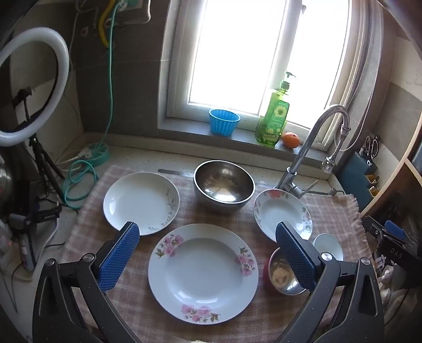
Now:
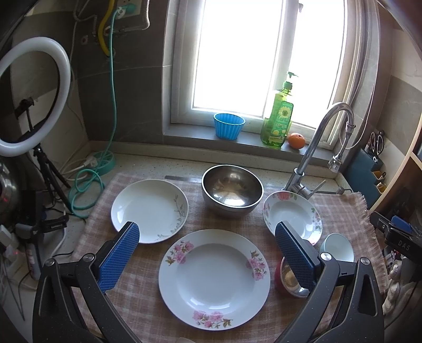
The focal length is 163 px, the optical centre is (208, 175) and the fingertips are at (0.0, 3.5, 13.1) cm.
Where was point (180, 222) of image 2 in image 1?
[170, 216]
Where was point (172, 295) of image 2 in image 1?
[161, 288]
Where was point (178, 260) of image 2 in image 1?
[168, 253]
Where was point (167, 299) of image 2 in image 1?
[156, 292]
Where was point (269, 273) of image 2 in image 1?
[257, 270]
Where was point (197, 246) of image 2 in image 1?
[187, 240]
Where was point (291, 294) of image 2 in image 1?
[279, 291]
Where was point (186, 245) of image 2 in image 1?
[176, 238]
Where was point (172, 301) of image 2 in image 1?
[161, 295]
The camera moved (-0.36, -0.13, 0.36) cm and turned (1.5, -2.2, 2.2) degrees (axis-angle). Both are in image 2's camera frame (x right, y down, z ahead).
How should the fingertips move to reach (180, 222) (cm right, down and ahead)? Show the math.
Match in image 1: (170, 216)
Lens distortion: small
With the camera's turn undone = (170, 216) rotated by (-1.5, 2.2, -2.2) degrees = (178, 222)
Parallax in x = 178 − 180 = -2 px, too small to triangulate
Depth by eye ≈ 33.6 cm
Right of the camera ≈ -6.1 cm
Down from the camera ≈ 10.2 cm
Offset = (right, down, depth) − fingertips = (-6.1, 10.2, 33.6) − (0.0, 3.5, 13.1) = (-6.1, 6.7, 20.5) cm
If I closed now, would that point be between the fingertips? no
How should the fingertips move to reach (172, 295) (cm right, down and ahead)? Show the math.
Match in image 1: (161, 288)
Lens distortion: too large to triangulate
Depth by eye ≈ 21.1 cm
Right of the camera ≈ -6.0 cm
Down from the camera ≈ 20.1 cm
Offset = (right, down, depth) − fingertips = (-6.0, 20.1, 21.1) − (0.0, 3.5, 13.1) = (-6.0, 16.6, 8.0) cm
If I closed now, would that point be between the fingertips? no
